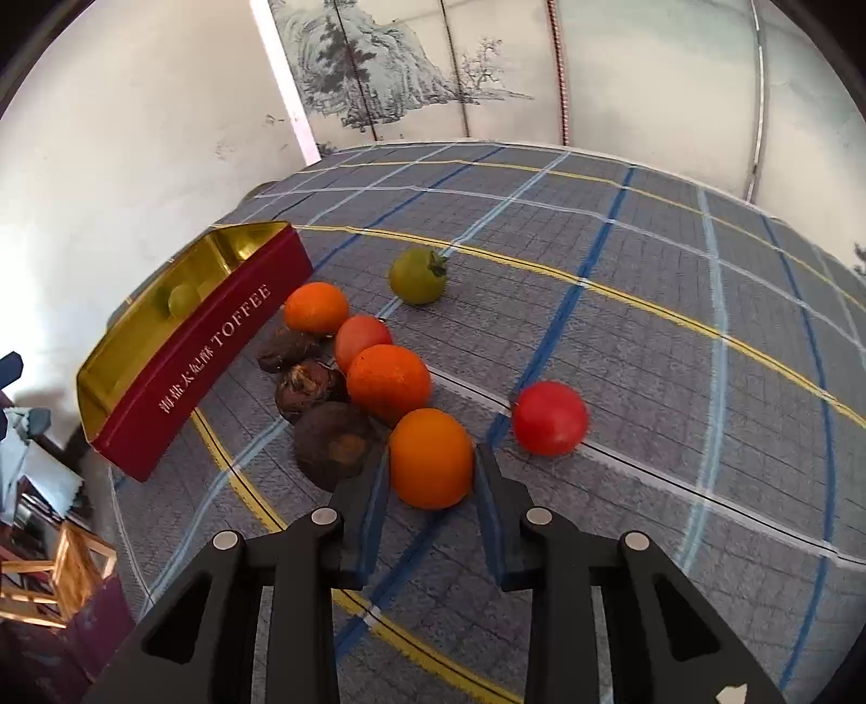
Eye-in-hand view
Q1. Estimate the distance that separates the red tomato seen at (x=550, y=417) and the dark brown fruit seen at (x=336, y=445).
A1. 3 in

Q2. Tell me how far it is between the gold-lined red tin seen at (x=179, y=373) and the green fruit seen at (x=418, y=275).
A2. 7 in

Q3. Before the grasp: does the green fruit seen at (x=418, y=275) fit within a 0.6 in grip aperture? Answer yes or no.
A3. no

